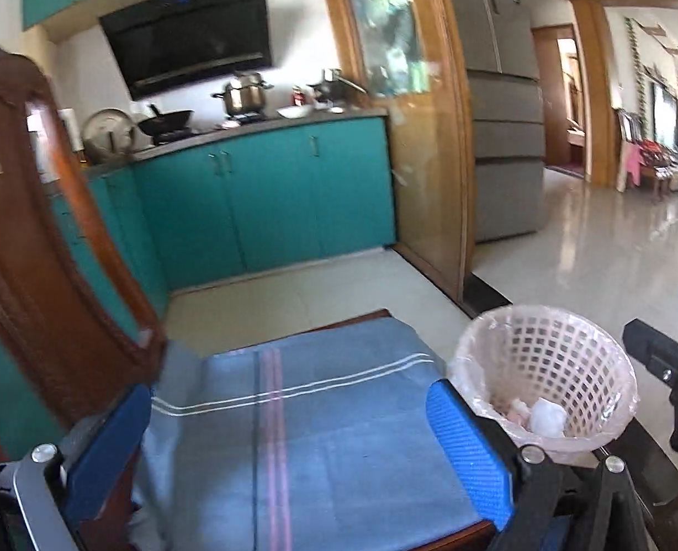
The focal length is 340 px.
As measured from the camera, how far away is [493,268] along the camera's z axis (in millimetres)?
1642

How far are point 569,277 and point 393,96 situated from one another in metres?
1.277

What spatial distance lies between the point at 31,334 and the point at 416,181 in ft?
5.055

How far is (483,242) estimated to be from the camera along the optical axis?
6.285ft

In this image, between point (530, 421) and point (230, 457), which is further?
point (530, 421)

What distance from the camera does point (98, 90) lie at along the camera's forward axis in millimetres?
1486

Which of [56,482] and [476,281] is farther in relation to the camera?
[476,281]

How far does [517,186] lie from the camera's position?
1.780m

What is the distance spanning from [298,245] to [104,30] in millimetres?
1624

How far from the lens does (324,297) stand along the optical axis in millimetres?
1527

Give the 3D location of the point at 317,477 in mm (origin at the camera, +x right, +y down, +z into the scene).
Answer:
(-17, 221, 323)

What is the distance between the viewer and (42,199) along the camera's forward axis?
10.50 inches

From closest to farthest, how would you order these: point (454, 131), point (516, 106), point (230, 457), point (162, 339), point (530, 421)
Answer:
1. point (230, 457)
2. point (530, 421)
3. point (162, 339)
4. point (454, 131)
5. point (516, 106)

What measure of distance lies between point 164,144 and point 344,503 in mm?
1600

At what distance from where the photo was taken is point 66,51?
128.2cm

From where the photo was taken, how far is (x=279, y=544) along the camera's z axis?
24.9cm

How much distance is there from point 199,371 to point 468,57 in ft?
6.029

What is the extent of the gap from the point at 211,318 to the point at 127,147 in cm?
103.8

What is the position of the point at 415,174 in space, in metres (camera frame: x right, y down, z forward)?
(0.368, -0.469, 1.519)

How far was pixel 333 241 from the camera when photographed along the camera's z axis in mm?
1795

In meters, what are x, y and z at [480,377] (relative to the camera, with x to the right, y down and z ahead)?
(0.172, 0.117, 0.366)

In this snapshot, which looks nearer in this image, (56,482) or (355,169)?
(56,482)

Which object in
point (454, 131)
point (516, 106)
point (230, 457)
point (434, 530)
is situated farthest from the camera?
point (516, 106)
